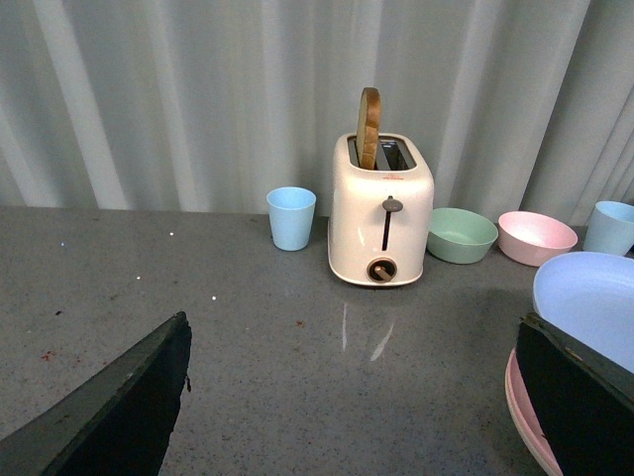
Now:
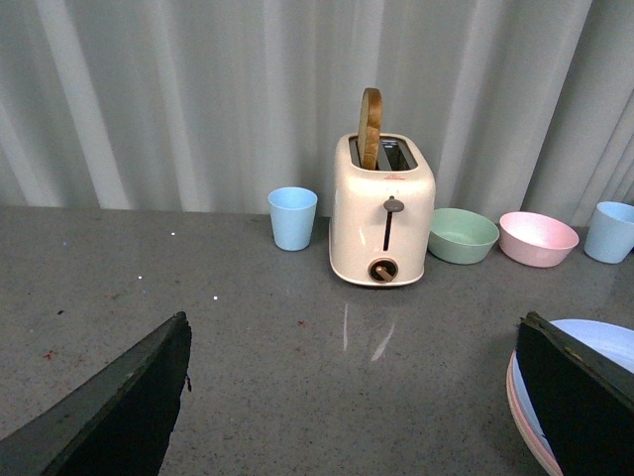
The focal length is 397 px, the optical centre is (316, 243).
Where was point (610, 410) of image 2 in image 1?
on the gripper
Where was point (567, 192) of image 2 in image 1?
[565, 192]
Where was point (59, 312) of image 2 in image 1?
[57, 313]
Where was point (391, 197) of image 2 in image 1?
[390, 197]
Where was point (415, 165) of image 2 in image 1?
[414, 164]
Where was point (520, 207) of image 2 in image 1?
[519, 207]
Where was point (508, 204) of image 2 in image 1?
[507, 204]
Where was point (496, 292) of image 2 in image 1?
[495, 291]
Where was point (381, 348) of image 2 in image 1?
[380, 348]
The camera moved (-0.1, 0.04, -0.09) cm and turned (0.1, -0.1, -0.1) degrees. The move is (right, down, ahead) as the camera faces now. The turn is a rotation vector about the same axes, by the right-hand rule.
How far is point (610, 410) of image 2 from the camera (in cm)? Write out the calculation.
In image 1: it moves with the camera, so can't triangulate
Depth by eye ≈ 7.2 cm
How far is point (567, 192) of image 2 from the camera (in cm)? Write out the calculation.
In image 1: (565, 192)
Lens distortion: small
Without the rotation = (565, 192) rotated by (-0.1, 0.1, 0.1) degrees = (566, 193)
Parallax in x = 566 - 567 = -1 px, too small to triangulate
Depth by eye ≈ 69.9 cm
